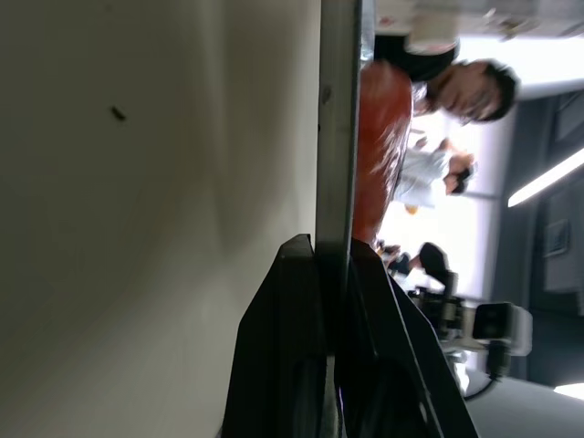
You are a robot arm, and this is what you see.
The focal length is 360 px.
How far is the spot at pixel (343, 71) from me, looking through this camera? Roughly 6.1 cm.
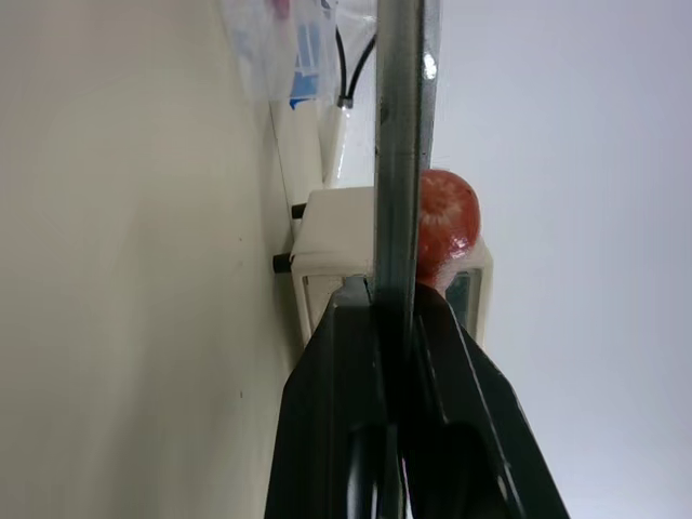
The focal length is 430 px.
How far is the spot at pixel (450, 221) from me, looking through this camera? Roughly 8.4 cm.
